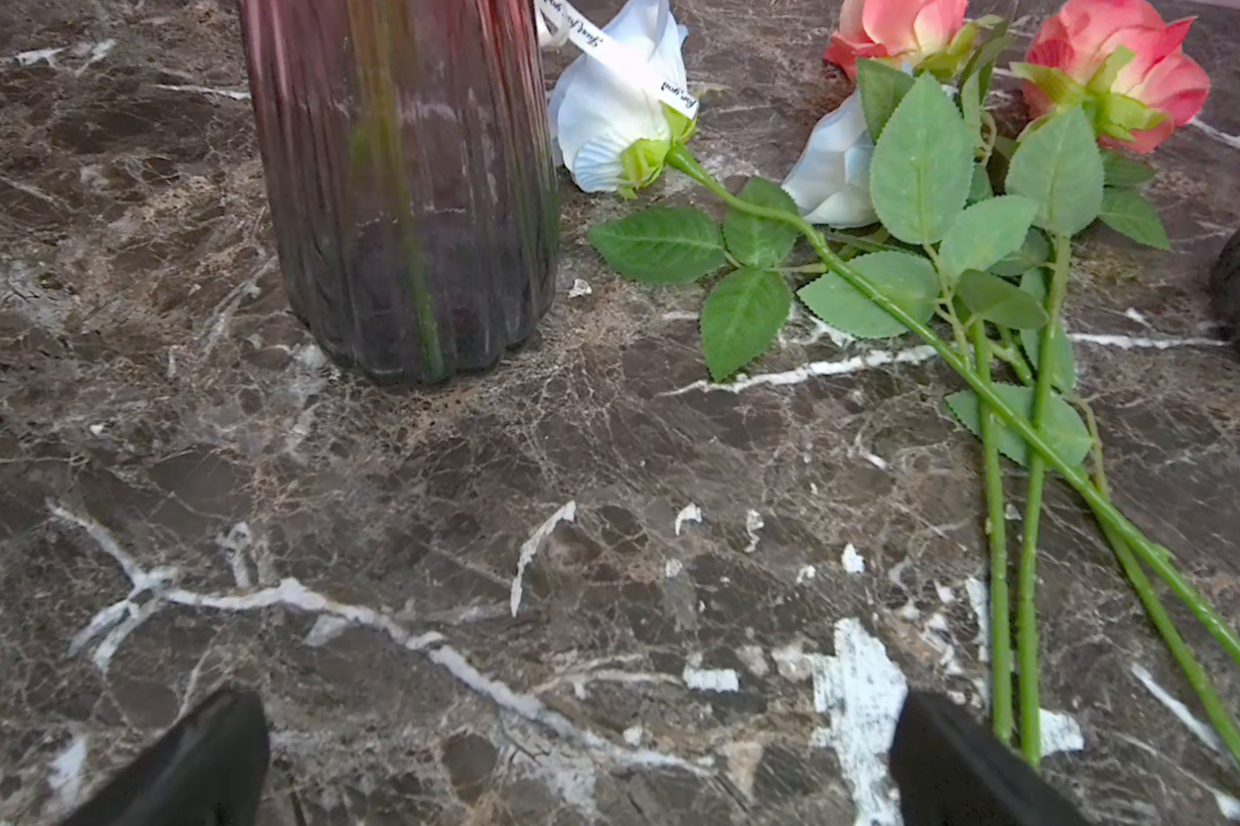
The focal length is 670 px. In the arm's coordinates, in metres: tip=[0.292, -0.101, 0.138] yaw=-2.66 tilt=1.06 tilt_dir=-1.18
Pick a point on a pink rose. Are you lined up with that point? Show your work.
Pink rose: pixel (898, 20)
Where the gripper would land if lowered straight down: (512, 773)
Error right in the picture ~ 0.180 m
Error up in the picture ~ 0.308 m
Picture right, in the arm's axes = (cos(yaw), sin(yaw)) = (cos(-2.66), sin(-2.66)) = (-0.886, -0.463)
Picture up, in the arm's axes = (-sin(yaw), cos(yaw)) = (0.463, -0.886)
Move = error right * picture right + error up * picture up = 0.180 * (-0.886, -0.463) + 0.308 * (0.463, -0.886) = (-0.017, -0.356) m
Target = tip + move = (0.292, -0.101) + (-0.017, -0.356) = (0.275, -0.457) m
Distance to move = sqrt((-0.017)**2 + (-0.356)**2) = 0.356 m
Lined up (within 0.02 m)? 0.356 >= 0.02, so no
